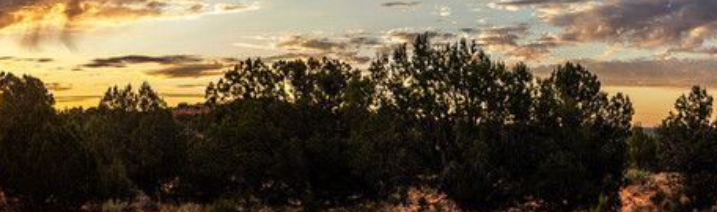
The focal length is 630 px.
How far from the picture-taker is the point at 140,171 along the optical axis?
76.1ft

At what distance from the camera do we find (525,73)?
65.4ft

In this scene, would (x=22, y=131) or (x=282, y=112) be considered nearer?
(x=22, y=131)

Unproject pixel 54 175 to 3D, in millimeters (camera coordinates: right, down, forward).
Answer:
(-8881, 2058, 17498)

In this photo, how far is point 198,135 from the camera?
80.2 ft

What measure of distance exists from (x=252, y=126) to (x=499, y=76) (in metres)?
7.86

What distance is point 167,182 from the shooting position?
23.7 meters

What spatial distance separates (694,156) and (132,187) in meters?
19.5

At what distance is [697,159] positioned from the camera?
78.7ft

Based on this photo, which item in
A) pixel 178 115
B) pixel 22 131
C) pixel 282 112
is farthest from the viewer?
pixel 178 115

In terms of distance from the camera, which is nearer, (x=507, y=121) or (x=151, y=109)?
(x=507, y=121)

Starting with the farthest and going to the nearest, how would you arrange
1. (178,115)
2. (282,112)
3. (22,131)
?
(178,115) > (282,112) > (22,131)

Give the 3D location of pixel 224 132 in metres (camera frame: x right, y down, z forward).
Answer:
(-4.58, 0.92, 21.12)

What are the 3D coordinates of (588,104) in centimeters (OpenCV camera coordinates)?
(697, -8, 2099)

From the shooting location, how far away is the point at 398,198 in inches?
841

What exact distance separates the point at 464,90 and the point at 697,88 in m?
9.66

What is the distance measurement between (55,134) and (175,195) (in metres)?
6.50

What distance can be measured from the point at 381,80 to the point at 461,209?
15.2 ft

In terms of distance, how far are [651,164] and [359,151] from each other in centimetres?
1292

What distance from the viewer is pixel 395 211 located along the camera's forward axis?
23.5m

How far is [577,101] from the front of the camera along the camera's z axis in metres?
21.2

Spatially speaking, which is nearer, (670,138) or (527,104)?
(527,104)

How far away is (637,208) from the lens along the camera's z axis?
2563cm
